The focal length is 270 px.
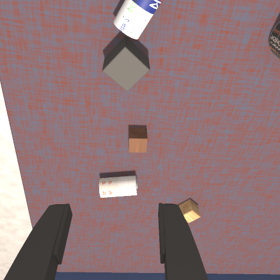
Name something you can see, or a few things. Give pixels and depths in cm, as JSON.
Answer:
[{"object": "battery", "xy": [135, 16], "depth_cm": 28.5}, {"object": "block", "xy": [137, 140], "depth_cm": 39.4}, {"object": "cube", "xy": [126, 64], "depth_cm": 31.1}]

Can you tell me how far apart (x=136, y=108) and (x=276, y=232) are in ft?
1.462

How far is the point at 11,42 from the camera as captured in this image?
1.088 ft

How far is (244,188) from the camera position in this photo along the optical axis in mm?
504

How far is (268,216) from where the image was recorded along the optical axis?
56.0cm

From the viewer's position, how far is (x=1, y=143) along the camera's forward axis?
1406mm

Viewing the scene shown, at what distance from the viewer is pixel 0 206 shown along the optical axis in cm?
170.5

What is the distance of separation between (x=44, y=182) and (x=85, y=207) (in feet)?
0.313

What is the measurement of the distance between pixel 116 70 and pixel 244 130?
0.226m

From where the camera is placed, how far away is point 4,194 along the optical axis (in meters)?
1.641

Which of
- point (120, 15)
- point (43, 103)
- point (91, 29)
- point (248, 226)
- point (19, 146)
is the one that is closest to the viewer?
point (120, 15)

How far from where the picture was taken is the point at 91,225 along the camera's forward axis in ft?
1.835

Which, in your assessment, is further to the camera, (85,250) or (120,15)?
(85,250)

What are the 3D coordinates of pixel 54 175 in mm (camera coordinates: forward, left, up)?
(471, 144, -61)

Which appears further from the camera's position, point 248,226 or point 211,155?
point 248,226

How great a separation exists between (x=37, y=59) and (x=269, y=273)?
75.3cm

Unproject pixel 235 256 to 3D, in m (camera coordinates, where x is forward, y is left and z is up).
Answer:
(0.658, -0.232, -0.283)

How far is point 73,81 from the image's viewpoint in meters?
0.364
